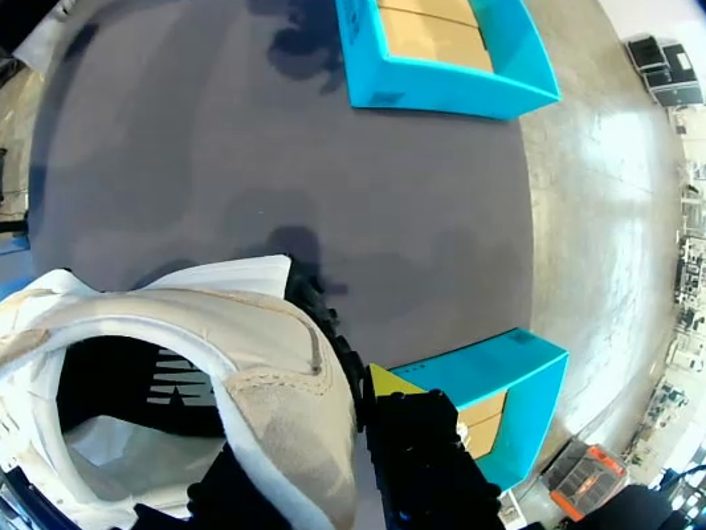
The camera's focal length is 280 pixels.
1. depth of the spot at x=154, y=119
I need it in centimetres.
29.3 centimetres.
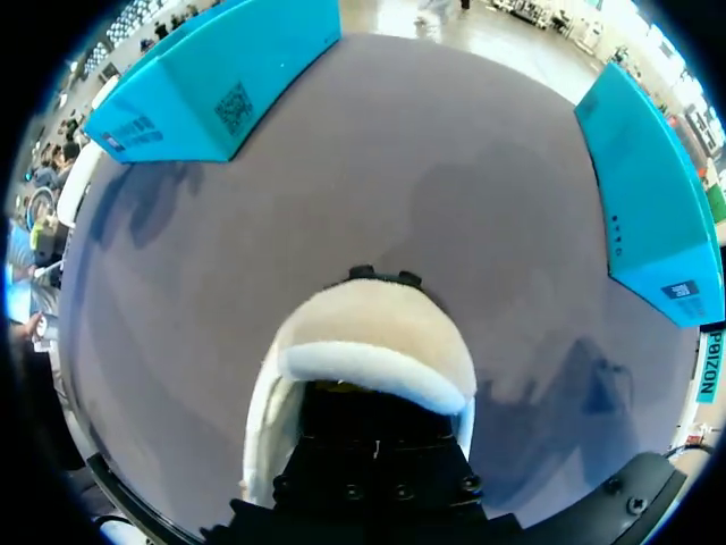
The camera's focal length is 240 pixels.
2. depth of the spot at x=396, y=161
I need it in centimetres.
18.1 centimetres.
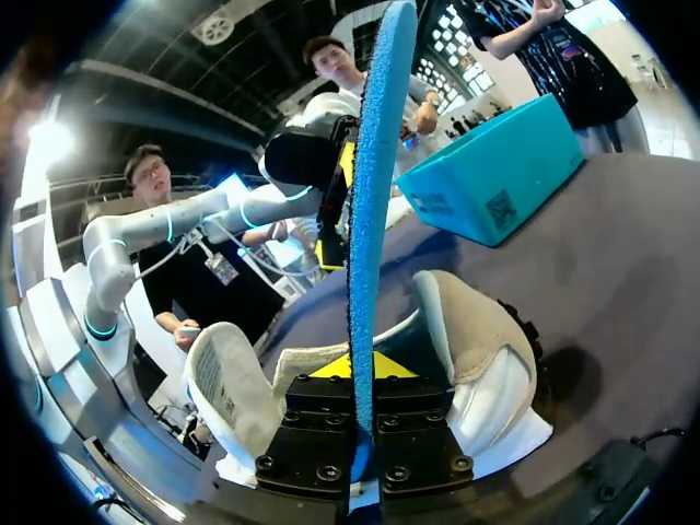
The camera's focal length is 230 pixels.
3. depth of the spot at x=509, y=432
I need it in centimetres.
7.5 centimetres.
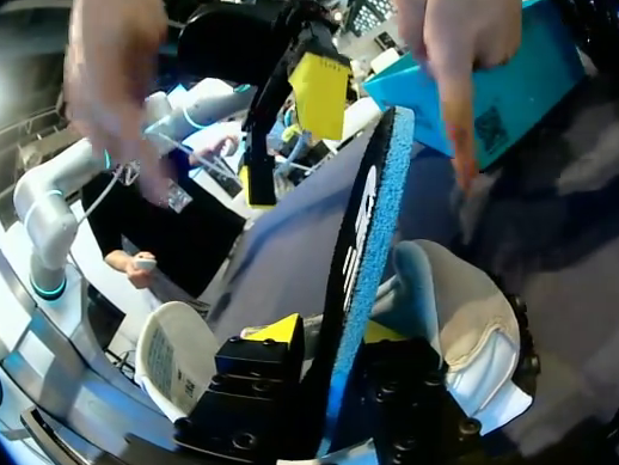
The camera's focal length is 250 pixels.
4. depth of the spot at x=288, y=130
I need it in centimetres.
251.2 centimetres.
